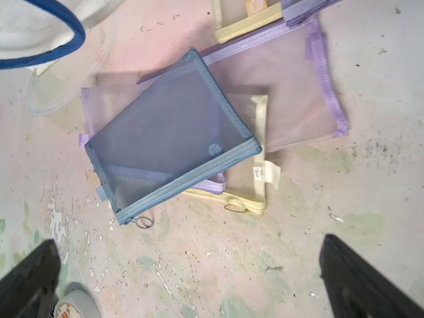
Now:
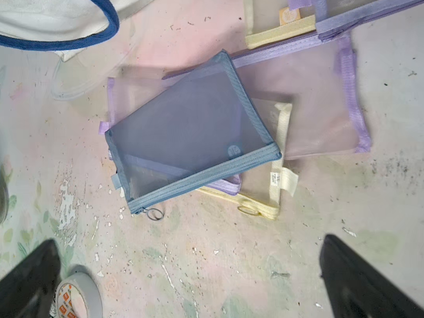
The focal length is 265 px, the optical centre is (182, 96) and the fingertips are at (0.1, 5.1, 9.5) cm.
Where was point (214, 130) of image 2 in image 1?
[193, 131]
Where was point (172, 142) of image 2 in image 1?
[152, 148]
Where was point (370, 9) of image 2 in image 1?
out of view
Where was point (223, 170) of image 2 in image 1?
[206, 170]
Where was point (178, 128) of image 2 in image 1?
[157, 133]
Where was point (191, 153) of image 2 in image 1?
[173, 156]
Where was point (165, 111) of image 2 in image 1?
[142, 116]
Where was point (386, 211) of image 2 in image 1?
[370, 193]
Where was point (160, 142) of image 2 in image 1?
[141, 149]
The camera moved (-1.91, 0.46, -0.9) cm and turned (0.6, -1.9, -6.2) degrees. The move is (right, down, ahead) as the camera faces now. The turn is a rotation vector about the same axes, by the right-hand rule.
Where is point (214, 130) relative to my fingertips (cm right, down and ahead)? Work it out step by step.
In image 1: (193, 131)
Lens distortion: small
Corrected for the turn = (193, 131) rotated by (-0.6, 1.9, 6.2) degrees = (198, 135)
Disparity in x = 198 − 214 = -16 px
Pixels from centre = 198 − 182 = 16 px
Depth = (focal length × move right − pixels from centre × move ahead) ÷ disparity = (265 × (-1.91) − 16 × (-0.9)) ÷ (-16) = (-506.15 − (-14.4)) ÷ (-16) = -491.75 ÷ (-16) = 30.7 cm
Right of the camera ≈ 3.7 cm
Down from the camera ≈ 3.7 cm
Offset = (right, down, depth) − fingertips = (3.7, 3.7, 30.7) − (0.1, 5.1, 9.5) = (3.6, -1.4, 21.2) cm
Would the fingertips close on that exact spot? no
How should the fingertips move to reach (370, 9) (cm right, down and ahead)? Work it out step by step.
In image 1: out of view, so can't triangulate
Depth by eye ≈ 23.7 cm
Right of the camera ≈ 16.8 cm
Down from the camera ≈ -7.3 cm
Offset = (right, down, depth) − fingertips = (16.8, -7.3, 23.7) − (0.1, 5.1, 9.5) = (16.7, -12.4, 14.2) cm
Would the fingertips close on that exact spot? no
